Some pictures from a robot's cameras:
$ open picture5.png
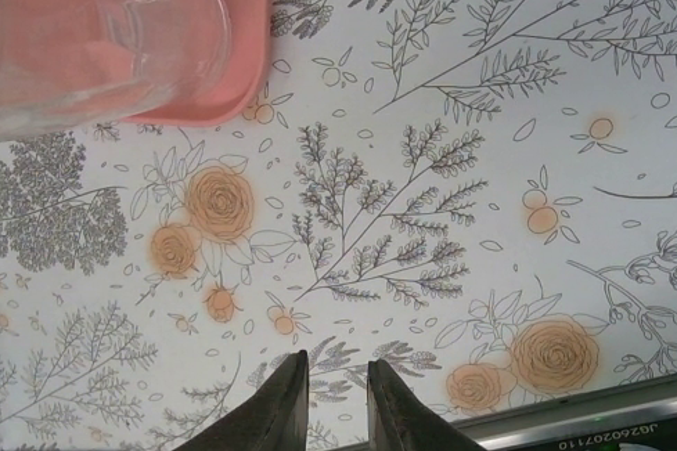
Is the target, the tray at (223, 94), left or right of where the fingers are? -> For the tray at (223, 94), it's left.
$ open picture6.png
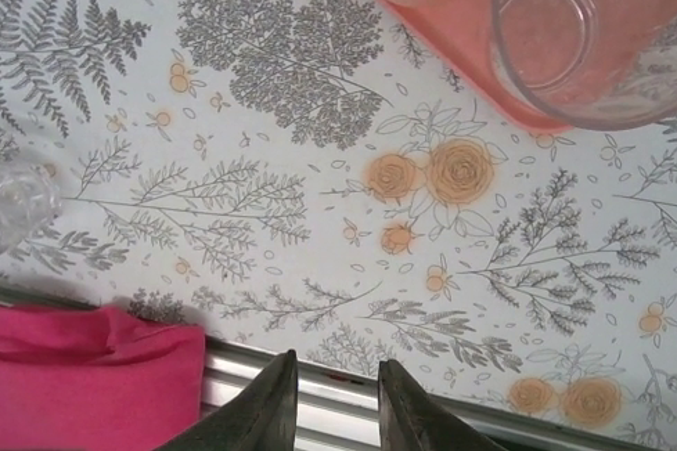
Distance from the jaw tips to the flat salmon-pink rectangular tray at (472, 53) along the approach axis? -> Approximately 0.218 m.
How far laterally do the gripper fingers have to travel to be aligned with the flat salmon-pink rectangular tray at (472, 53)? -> Looks like 0.073 m to the right.
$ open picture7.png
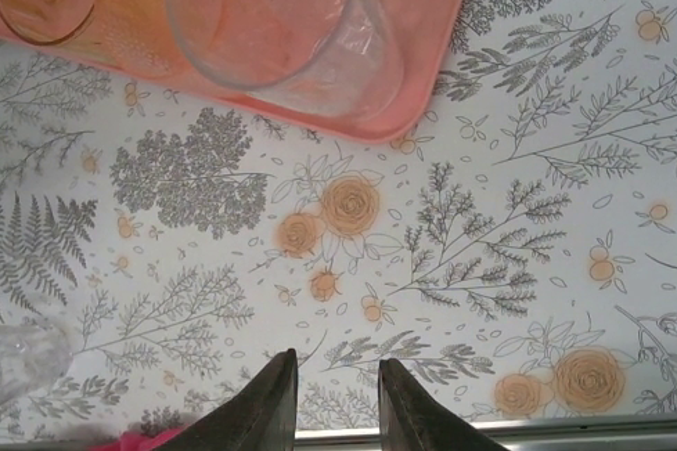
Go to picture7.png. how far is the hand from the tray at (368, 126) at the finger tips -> Approximately 0.230 m.
